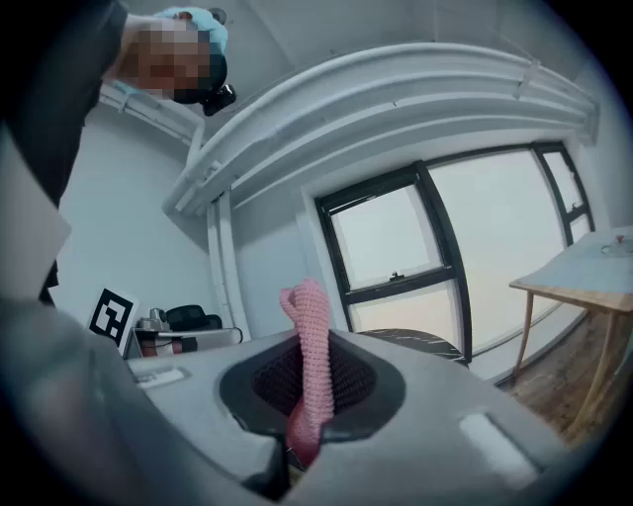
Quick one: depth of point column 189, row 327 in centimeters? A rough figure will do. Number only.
81
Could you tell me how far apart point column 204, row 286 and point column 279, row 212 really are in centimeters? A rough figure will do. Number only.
91
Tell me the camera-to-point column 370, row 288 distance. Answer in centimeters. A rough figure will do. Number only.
114
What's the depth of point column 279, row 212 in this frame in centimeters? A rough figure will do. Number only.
112
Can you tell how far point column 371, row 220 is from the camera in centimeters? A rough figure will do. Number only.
118
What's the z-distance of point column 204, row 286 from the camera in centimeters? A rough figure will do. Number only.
110
